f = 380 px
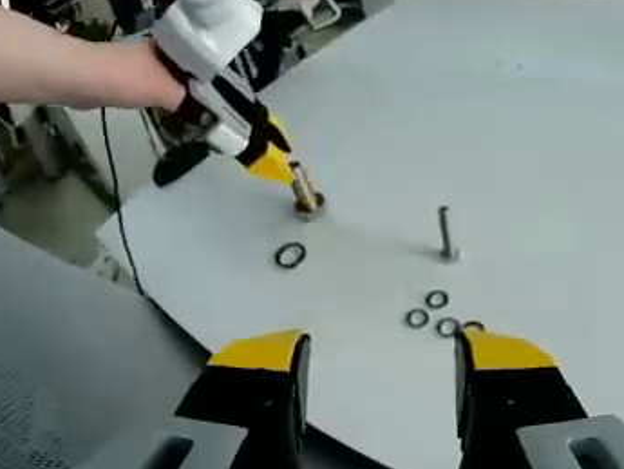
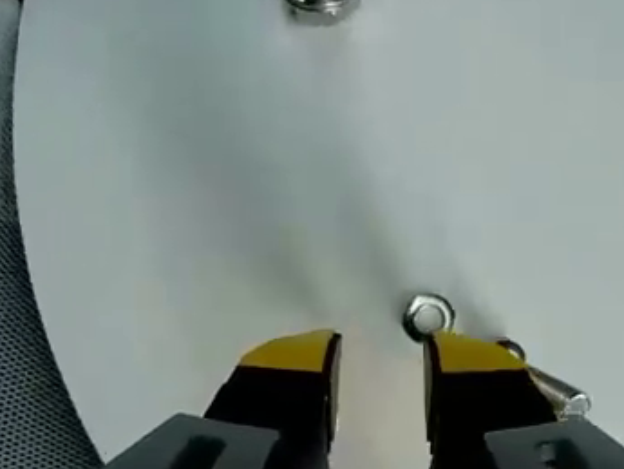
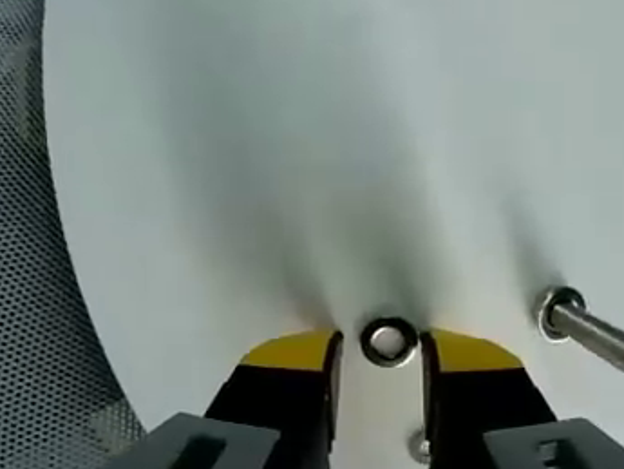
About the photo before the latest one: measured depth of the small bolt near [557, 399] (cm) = 7.4
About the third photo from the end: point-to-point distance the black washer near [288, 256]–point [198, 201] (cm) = 20.2
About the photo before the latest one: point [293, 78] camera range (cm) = 14.9
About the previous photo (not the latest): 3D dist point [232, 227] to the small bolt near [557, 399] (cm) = 12.2
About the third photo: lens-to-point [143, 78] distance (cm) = 13.6
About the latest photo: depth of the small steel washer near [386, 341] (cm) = 12.9
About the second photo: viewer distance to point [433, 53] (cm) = 14.4
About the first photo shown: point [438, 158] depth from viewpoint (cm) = 41.8
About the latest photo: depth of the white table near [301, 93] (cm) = 12.7
